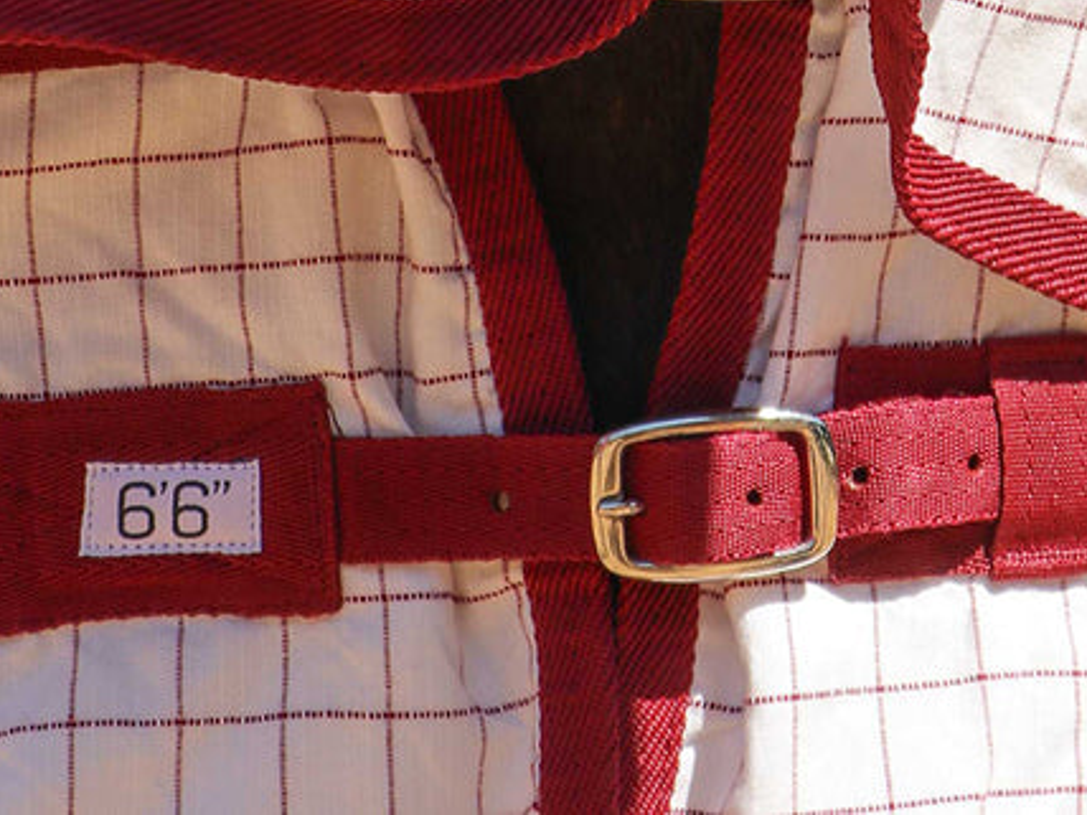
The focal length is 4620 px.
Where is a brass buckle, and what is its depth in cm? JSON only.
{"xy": [689, 427], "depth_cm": 115.4}
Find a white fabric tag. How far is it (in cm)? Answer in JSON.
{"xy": [171, 506], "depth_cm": 116.0}
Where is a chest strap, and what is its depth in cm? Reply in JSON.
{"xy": [565, 501], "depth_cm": 115.7}
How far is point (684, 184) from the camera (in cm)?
121.1
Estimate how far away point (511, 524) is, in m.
1.161
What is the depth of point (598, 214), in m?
1.207
